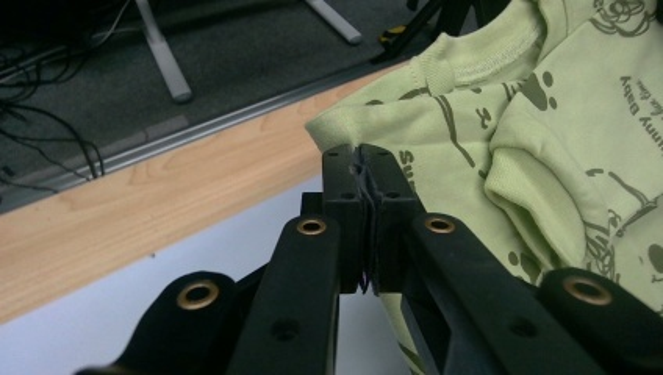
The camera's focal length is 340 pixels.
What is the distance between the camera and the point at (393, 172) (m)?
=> 0.094
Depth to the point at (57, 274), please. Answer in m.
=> 0.234
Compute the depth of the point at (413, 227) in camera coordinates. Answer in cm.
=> 7.5
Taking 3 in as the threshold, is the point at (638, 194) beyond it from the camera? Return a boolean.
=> True
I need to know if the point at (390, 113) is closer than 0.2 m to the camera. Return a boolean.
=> True
